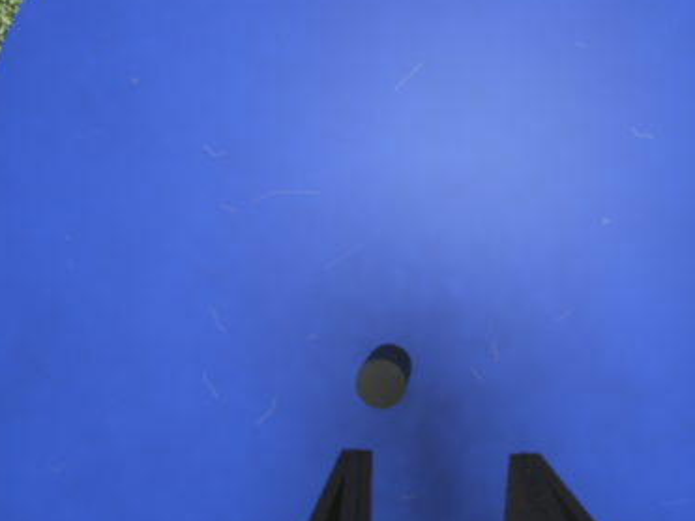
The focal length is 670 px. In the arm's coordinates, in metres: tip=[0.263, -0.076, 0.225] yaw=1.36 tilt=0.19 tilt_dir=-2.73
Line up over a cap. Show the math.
Cap: at (384, 377)
Where the gripper would land: (449, 341)
Error right in the picture ≈ -0.020 m
Error up in the picture ≈ -0.007 m
Picture right, in the arm's axes = (cos(yaw), sin(yaw)) = (cos(1.36), sin(1.36)) = (0.209, 0.978)
Picture up, in the arm's axes = (-sin(yaw), cos(yaw)) = (-0.978, 0.209)
Move = error right × picture right + error up × picture up = -0.020 × (0.209, 0.978) + (-0.007) × (-0.978, 0.209) = (0.003, -0.021) m
Goal = tip + move = (0.263, -0.076) + (0.003, -0.021) = (0.266, -0.097) m
Distance to move = √(0.003² + (-0.021)²) = 0.021 m
Lined up before moving (within 0.02 m)? 0.021 ≥ 0.02, so no
